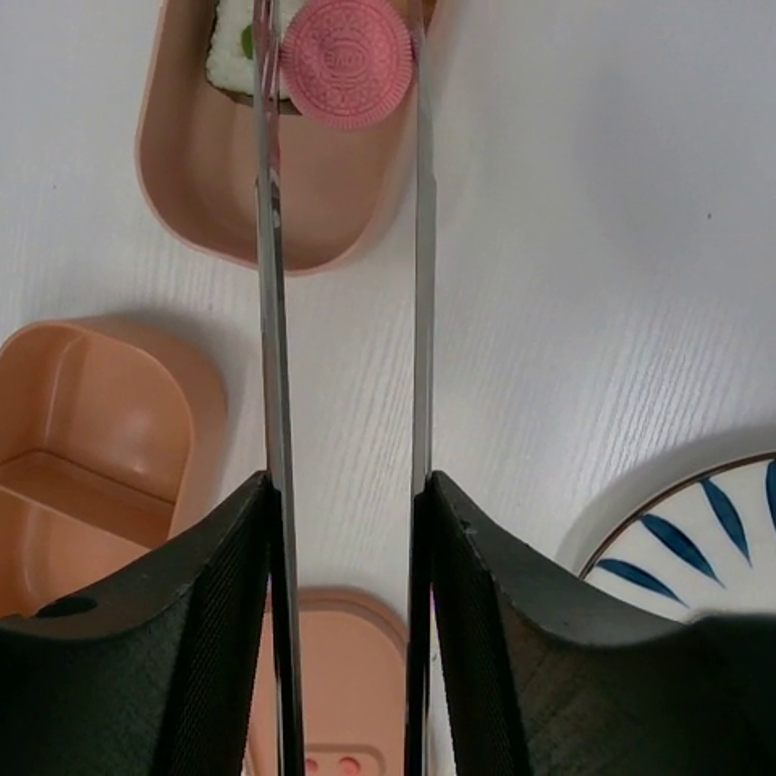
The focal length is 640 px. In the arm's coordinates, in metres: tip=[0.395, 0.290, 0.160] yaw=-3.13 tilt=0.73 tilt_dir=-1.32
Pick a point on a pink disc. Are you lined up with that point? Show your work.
Pink disc: pixel (348, 55)
Where the gripper would land if lowered vertically: (414, 389)
Error right in the image ≈ -0.002 m
Error up in the image ≈ 0.094 m
Image right, in the arm's axes = (cos(yaw), sin(yaw)) = (cos(-3.13), sin(-3.13)) = (-1.000, -0.012)
Image up, in the arm's axes = (-sin(yaw), cos(yaw)) = (0.012, -1.000)
Move = error right × image right + error up × image up = -0.002 × (-1.000, -0.012) + 0.094 × (0.012, -1.000) = (0.003, -0.094) m
New position = tip + move = (0.395, 0.290) + (0.003, -0.094) = (0.398, 0.196) m
Distance to move = √(0.003² + (-0.094)²) = 0.094 m
Lined up (within 0.02 m)? 0.094 ≥ 0.02, so no
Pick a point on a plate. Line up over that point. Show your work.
Plate: pixel (731, 540)
Where the gripper would land if lowered vertically: (414, 389)
Error right in the image ≈ 0.136 m
Error up in the image ≈ -0.059 m
Image right, in the arm's axes = (cos(yaw), sin(yaw)) = (cos(-3.13), sin(-3.13)) = (-1.000, -0.012)
Image up, in the arm's axes = (-sin(yaw), cos(yaw)) = (0.012, -1.000)
Move = error right × image right + error up × image up = 0.136 × (-1.000, -0.012) + (-0.059) × (0.012, -1.000) = (-0.137, 0.057) m
New position = tip + move = (0.395, 0.290) + (-0.137, 0.057) = (0.258, 0.347) m
Distance to move = √((-0.137)² + 0.057²) = 0.148 m
Lined up to begin with (within 0.02 m)? 0.148 ≥ 0.02, so no
